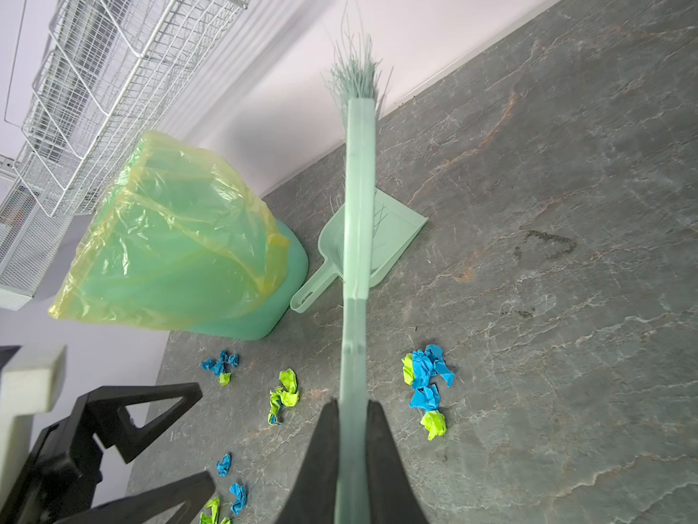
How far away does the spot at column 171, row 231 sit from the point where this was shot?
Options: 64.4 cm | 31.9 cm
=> 31.9 cm
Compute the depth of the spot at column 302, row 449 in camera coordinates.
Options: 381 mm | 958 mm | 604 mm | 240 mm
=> 381 mm
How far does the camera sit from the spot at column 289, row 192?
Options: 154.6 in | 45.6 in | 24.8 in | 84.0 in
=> 24.8 in
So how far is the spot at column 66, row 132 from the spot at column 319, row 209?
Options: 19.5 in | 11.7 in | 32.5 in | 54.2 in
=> 19.5 in
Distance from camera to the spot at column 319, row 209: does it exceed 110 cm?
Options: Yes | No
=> No
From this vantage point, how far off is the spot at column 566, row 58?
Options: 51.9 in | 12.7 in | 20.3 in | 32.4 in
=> 12.7 in
